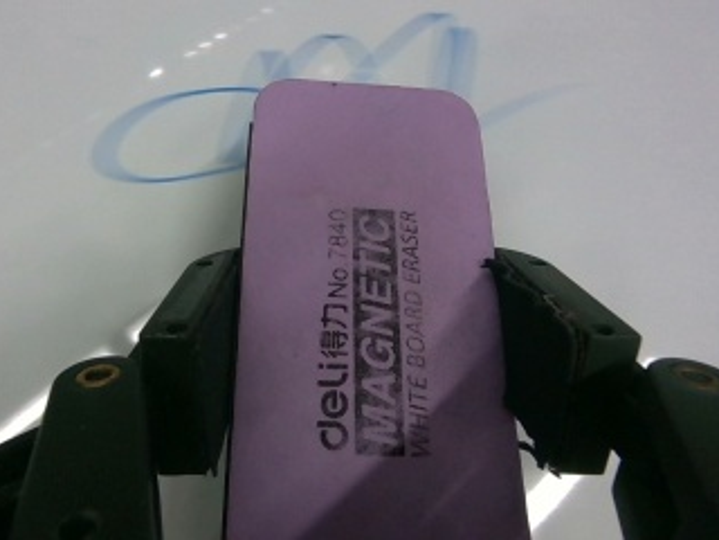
Between the blue scribble at (180, 136) and the eraser at (371, 327), which is nearer the lens? The eraser
Between pixel (95, 484) and pixel (151, 46), which is nearer the lens? Pixel (95, 484)
Between pixel (639, 163) and pixel (369, 156), which is nearer the lens? Pixel (369, 156)
Between pixel (461, 491) and pixel (259, 30), which is nearer the lens? Pixel (461, 491)
For this image, determine the depth of pixel (286, 358). [inches] No need to be exact. Roughly 3 inches
If you measured straight from the blue scribble at (180, 136) to pixel (95, 484) with a ruler, what would you get, in inches? No need to be exact. Roughly 4 inches
